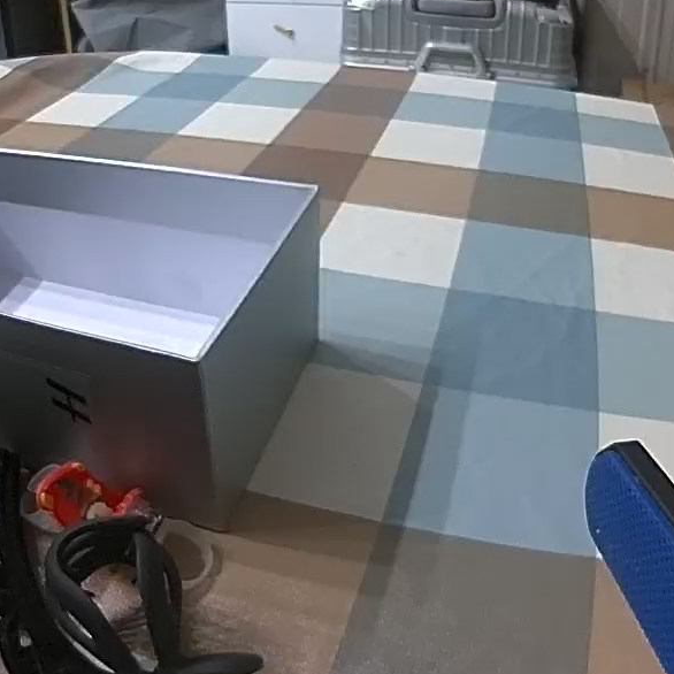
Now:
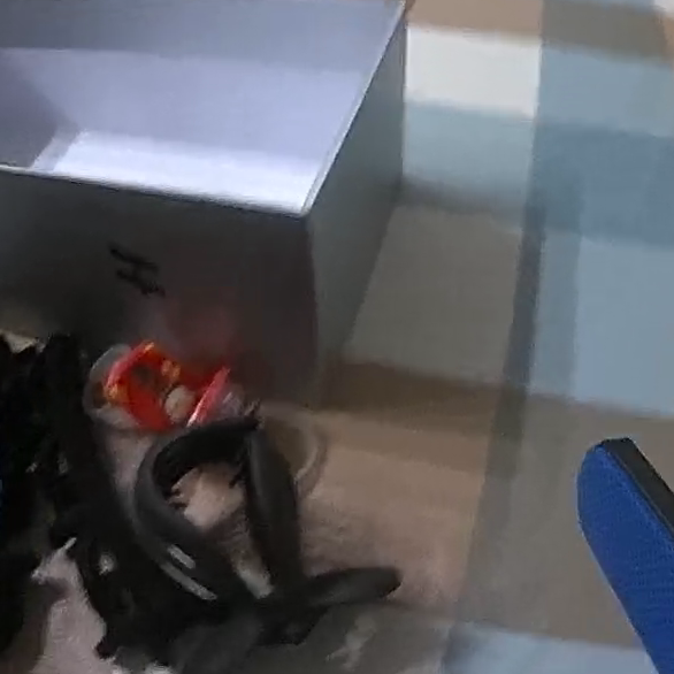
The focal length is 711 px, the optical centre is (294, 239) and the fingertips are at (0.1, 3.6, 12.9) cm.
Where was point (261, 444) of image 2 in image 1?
[149, 541]
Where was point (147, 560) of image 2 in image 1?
[57, 635]
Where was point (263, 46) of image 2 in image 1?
[195, 219]
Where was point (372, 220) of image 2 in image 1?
[281, 374]
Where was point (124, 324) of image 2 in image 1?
[58, 446]
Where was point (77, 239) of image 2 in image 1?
[24, 371]
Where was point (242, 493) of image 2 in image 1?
[140, 592]
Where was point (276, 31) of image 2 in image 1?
[206, 206]
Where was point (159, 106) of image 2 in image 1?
[106, 264]
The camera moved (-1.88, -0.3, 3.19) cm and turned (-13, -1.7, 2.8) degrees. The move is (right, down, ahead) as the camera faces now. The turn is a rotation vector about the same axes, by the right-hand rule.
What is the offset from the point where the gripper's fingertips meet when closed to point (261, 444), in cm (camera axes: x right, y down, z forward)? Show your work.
Same point in image 1: (149, 541)
Lens distortion: too large to triangulate
Depth by eye: about 11.7 cm
Right of the camera = (x - centre x) * depth / focal length = (261 - 294) * 11.7 / 711 = -0.5 cm
Down from the camera = (y - centre y) * depth / focal length = (444 - 239) * 11.7 / 711 = 3.4 cm
Offset = (right, down, depth) - fingertips = (-0.5, 3.4, 11.7) - (0.1, 3.6, 12.9) = (-0.6, -0.2, -1.2) cm
Would closing now pinch that exact spot? yes
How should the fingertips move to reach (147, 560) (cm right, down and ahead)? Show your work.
Same point in image 1: (57, 635)
Lens distortion: too large to triangulate
Depth by eye: about 13.6 cm
Right of the camera: about -3.1 cm
Down from the camera: about 6.7 cm
Offset = (right, down, depth) - fingertips = (-3.1, 6.7, 13.6) - (0.1, 3.6, 12.9) = (-3.2, 3.1, 0.7) cm
Would closing now pinch that exact spot? no
